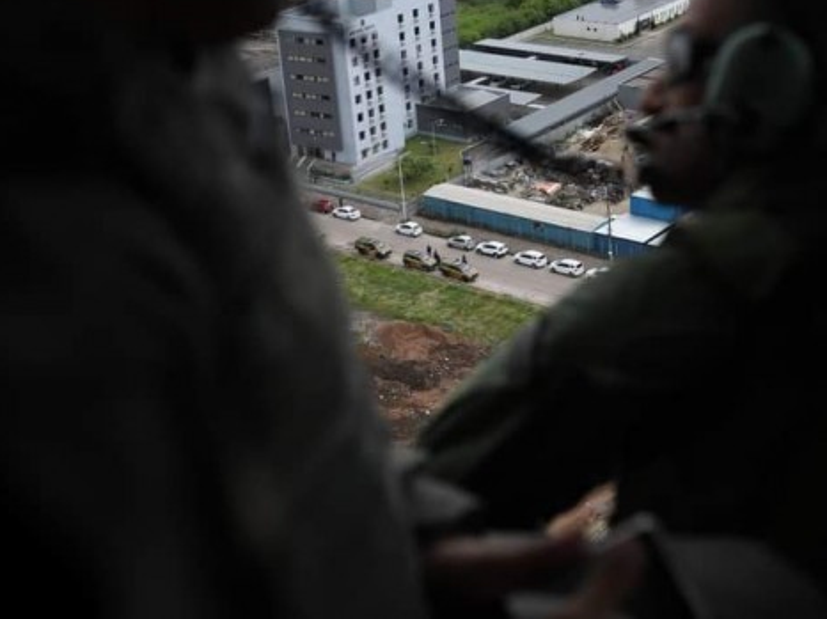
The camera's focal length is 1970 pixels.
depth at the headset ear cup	1.9 m
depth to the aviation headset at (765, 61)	1.9 m
